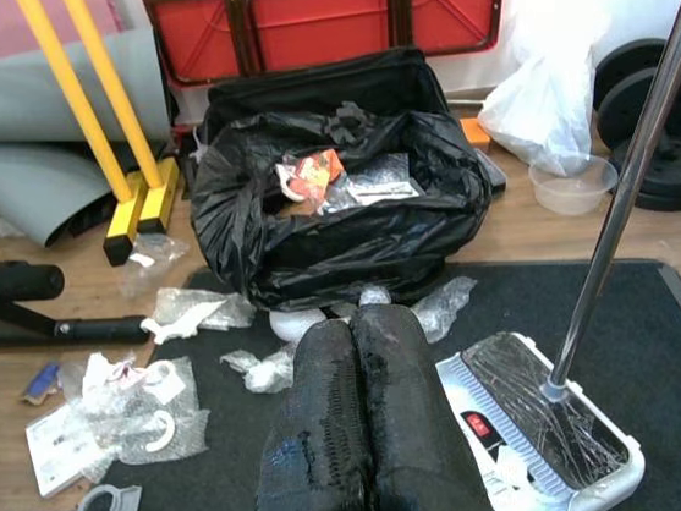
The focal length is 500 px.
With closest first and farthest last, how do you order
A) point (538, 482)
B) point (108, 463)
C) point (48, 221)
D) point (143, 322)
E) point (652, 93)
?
point (652, 93) < point (538, 482) < point (108, 463) < point (143, 322) < point (48, 221)

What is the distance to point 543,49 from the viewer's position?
1.12 metres

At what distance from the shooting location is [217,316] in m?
0.92

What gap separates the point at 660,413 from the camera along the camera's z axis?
70.6 centimetres

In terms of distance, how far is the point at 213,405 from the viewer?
2.575 feet

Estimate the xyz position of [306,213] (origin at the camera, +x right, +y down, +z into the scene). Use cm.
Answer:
(-6.2, -7.6, 91.0)

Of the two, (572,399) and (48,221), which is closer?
(572,399)

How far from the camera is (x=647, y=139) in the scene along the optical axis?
43.3cm

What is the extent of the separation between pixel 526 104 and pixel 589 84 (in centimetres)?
13.2

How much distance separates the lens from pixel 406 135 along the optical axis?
946 millimetres

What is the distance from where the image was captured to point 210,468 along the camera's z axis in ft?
2.32

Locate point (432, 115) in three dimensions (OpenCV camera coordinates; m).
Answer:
(0.164, -0.250, 0.895)

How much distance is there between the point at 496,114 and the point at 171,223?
813 millimetres

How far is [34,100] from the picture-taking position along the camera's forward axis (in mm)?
1033

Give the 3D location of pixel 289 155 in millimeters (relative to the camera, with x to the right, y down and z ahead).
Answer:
(-104, -201, 1008)

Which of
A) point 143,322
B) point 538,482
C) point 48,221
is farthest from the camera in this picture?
point 48,221

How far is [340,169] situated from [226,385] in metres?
0.44

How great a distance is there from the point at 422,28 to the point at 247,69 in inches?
16.89

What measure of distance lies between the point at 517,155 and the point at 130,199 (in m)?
0.93

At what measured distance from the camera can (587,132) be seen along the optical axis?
109.1 centimetres

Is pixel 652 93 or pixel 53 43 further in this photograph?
pixel 53 43

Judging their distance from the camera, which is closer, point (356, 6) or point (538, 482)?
point (538, 482)

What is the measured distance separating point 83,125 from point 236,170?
0.40 m
